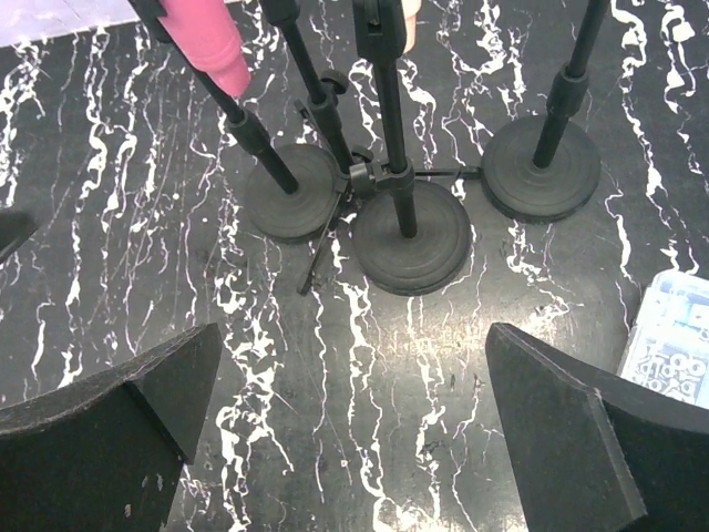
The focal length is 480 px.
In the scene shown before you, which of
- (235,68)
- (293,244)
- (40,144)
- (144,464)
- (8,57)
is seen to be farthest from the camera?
(8,57)

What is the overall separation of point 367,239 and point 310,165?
0.10 meters

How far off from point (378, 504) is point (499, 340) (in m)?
0.34

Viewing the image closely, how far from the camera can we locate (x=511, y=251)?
17.81 inches

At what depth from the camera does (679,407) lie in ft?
0.26

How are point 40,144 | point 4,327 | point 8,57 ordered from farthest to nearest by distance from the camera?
point 8,57 > point 40,144 > point 4,327

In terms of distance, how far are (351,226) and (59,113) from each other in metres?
0.42

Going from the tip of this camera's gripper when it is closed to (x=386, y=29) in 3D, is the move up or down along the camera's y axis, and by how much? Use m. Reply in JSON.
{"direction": "up", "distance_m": 0.121}

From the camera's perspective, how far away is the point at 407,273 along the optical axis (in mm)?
448

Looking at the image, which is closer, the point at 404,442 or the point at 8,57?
the point at 404,442

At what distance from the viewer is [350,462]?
431 millimetres

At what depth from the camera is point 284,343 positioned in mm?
472

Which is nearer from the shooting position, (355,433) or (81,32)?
(355,433)

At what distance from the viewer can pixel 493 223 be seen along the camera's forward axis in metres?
0.46

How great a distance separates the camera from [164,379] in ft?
0.35

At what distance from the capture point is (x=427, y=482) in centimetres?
41.4

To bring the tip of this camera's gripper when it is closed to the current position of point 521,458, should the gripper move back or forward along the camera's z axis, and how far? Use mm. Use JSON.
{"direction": "back", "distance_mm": 31}

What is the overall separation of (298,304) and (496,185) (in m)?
0.22

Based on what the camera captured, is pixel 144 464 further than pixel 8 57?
No

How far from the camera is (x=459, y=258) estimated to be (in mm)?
444

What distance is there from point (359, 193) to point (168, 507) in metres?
0.40

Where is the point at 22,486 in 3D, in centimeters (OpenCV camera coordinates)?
(-4.4, 2.9, 6.3)

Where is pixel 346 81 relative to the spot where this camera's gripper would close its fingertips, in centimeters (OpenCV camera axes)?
(-0.5, -16.0, 21.5)

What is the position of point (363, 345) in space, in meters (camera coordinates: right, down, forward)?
(0.009, 0.075, 0.456)

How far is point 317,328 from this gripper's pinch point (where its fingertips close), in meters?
0.33

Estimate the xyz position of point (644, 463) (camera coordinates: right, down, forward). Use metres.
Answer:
(0.042, 0.028, 0.068)

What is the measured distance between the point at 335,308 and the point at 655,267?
0.964ft
